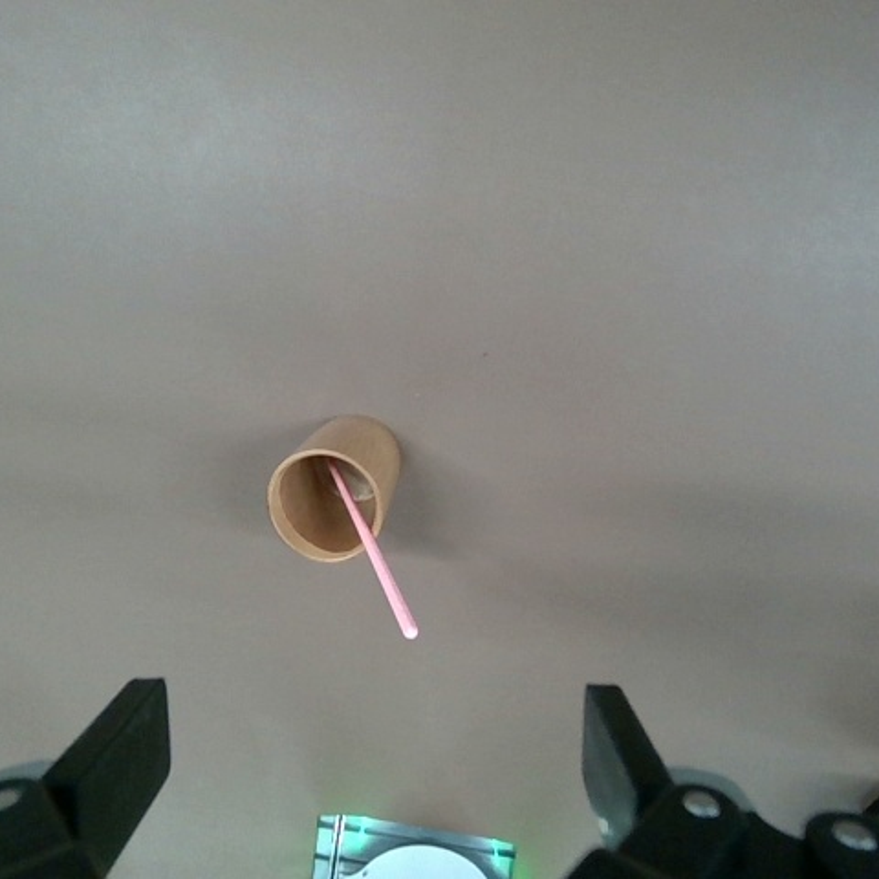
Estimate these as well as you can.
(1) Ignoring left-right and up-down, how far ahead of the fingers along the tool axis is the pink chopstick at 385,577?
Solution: Measured along the approach axis, the fingertips are short of the pink chopstick at 385,577 by 0.281 m.
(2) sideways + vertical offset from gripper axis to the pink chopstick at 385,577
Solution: Aligning the claw with the pink chopstick at 385,577 in gripper coordinates takes 0.014 m to the left and 0.059 m down.
